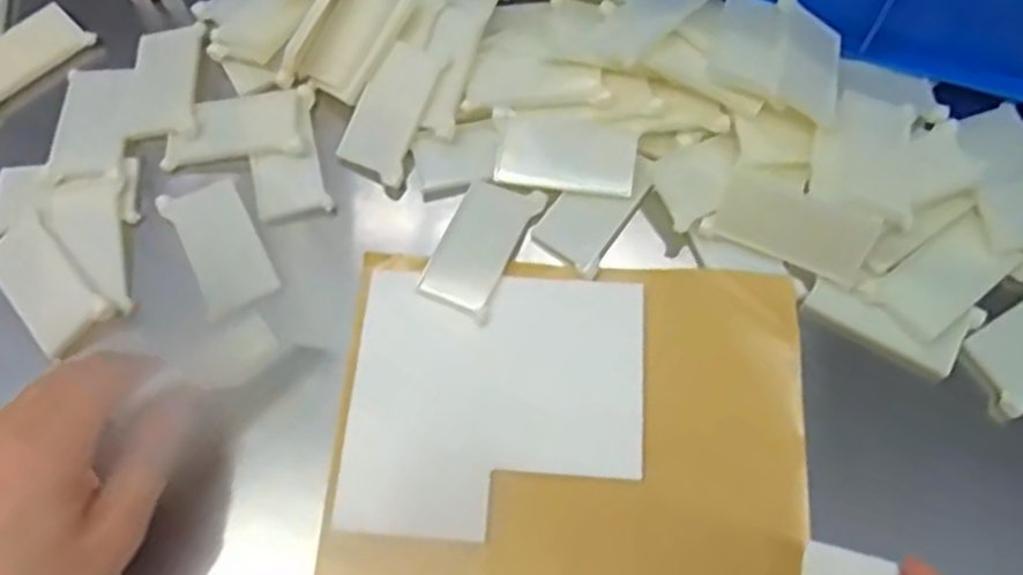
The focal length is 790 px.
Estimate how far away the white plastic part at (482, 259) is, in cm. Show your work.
Edge pixels: (536, 190), (468, 313)
True size ≈ 7.0 cm
Size in the image = √((536 − 468)² + (313 − 190)²) = 141 px
Distance from the camera = focal length × true size / size in the image = 790 × 7.0 / 141 = 39.2 cm
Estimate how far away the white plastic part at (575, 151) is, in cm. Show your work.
Edge pixels: (499, 146), (635, 162)
True size ≈ 7.1 cm
Size in the image = √((635 − 499)² + (162 − 146)²) = 137 px
Distance from the camera = focal length × true size / size in the image = 790 × 7.1 / 137 = 40.9 cm
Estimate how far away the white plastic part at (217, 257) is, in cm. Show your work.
Edge pixels: (193, 191), (248, 304)
True size ≈ 6.3 cm
Size in the image = √((248 − 193)² + (304 − 191)²) = 126 px
Distance from the camera = focal length × true size / size in the image = 790 × 6.3 / 126 = 39.5 cm
